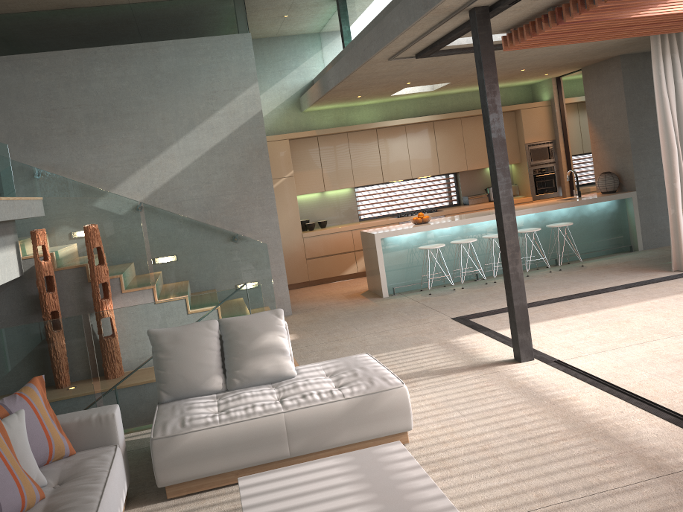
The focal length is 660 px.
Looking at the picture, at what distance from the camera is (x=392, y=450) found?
11.9 feet

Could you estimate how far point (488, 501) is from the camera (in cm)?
345

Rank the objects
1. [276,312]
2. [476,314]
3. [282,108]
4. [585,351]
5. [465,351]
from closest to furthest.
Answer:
[276,312], [585,351], [465,351], [476,314], [282,108]

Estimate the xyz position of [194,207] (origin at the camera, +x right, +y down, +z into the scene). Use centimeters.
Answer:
(-191, -64, 852)

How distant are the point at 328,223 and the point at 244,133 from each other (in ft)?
11.1

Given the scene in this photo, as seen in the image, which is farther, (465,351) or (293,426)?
(465,351)

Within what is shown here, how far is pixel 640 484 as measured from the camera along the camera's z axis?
3.41 metres

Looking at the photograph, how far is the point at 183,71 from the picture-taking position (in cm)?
833

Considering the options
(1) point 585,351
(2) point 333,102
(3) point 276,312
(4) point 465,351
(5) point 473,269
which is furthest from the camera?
(2) point 333,102

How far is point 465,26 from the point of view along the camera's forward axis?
5.77 metres

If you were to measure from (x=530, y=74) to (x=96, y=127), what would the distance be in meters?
6.75

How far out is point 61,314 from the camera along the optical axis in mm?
6940

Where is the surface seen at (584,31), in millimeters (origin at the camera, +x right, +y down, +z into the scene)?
(2264, -2092, 6027)

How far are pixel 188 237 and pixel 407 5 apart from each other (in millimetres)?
3430

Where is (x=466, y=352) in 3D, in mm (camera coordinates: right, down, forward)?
(1137, 872, 6075)

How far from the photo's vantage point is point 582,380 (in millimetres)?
4957

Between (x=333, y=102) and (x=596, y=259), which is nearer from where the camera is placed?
(x=596, y=259)

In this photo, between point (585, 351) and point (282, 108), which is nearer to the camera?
point (585, 351)

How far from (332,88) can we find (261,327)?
200 inches

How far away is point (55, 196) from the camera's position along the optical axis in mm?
6899

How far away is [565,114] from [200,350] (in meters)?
9.21

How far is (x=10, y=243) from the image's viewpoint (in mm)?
6469

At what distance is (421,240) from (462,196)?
3.08 metres
